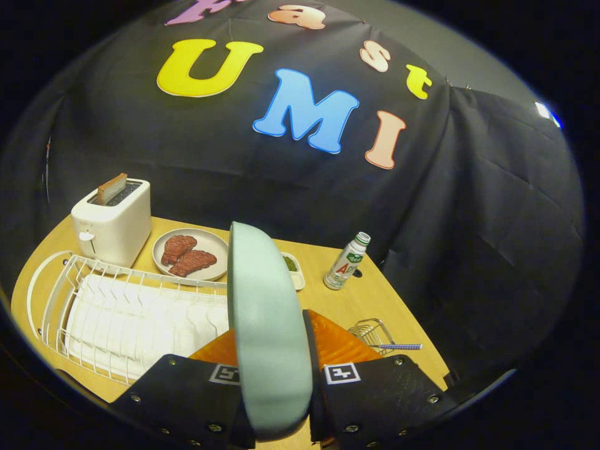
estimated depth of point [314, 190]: 0.812 m
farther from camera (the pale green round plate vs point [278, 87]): Point [278, 87]
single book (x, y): Not found
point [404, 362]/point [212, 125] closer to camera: Point [404, 362]
